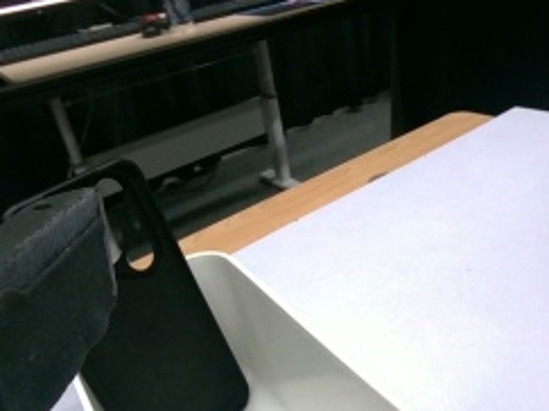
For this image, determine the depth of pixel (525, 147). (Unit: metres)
Approximately 0.567 metres.
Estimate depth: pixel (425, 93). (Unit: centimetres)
Approximately 157.6 centimetres.
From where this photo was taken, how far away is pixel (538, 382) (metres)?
Approximately 0.279 metres.
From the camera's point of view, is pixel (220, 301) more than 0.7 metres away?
Nope.
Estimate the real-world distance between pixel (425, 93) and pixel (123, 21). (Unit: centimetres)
Approximately 98.3 centimetres.
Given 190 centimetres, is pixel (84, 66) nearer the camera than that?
Yep.
